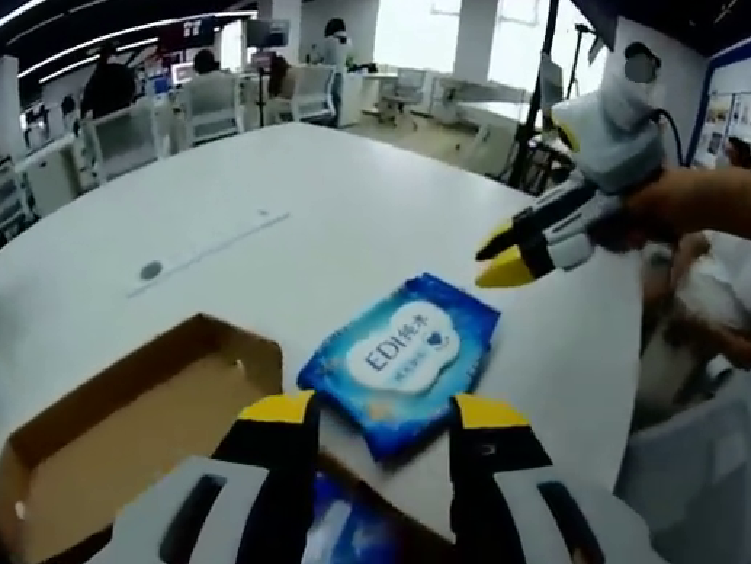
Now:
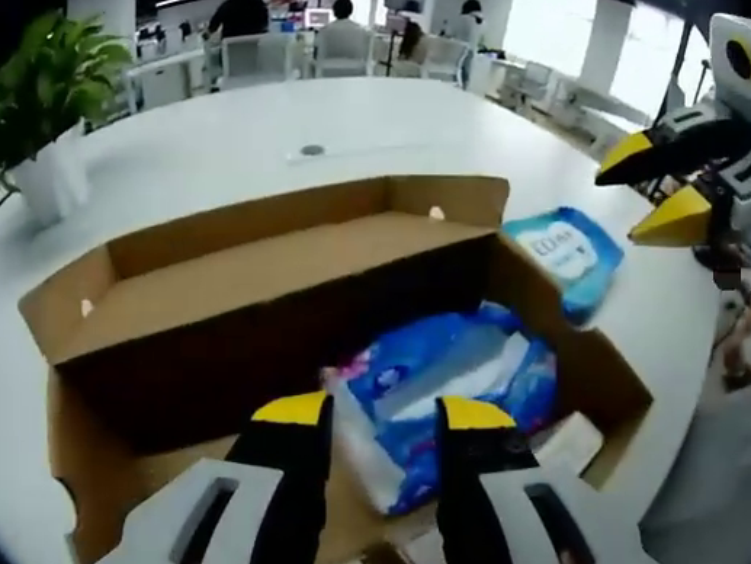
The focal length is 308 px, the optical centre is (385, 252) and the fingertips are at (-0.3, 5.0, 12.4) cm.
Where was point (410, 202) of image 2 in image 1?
[224, 345]
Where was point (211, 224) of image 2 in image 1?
[68, 410]
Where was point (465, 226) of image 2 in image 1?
[258, 390]
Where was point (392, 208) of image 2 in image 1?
[216, 345]
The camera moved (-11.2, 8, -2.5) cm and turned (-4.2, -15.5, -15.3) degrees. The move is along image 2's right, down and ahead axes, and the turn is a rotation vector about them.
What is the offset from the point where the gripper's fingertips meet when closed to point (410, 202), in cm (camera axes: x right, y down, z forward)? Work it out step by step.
In image 1: (224, 345)
Lens distortion: too large to triangulate
Estimated depth ≈ 29.7 cm
Right of the camera = (x - centre x) · depth / focal length = (410 - 385) · 29.7 / 308 = 2.4 cm
Down from the camera = (y - centre y) · depth / focal length = (202 - 252) · 29.7 / 308 = -4.8 cm
Offset = (right, down, depth) - fingertips = (2.4, -4.8, 29.7) - (-0.3, 5.0, 12.4) = (2.7, -9.8, 17.3) cm
Between the fingers? no
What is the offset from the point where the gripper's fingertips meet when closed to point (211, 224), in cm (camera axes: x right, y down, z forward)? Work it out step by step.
In image 1: (68, 410)
Lens distortion: too large to triangulate
Estimated depth ≈ 24.4 cm
Right of the camera ≈ -15.7 cm
Down from the camera ≈ -2.5 cm
Offset = (right, down, depth) - fingertips = (-15.7, -2.5, 24.4) - (-0.3, 5.0, 12.4) = (-15.4, -7.5, 12.0) cm
Between the fingers? no
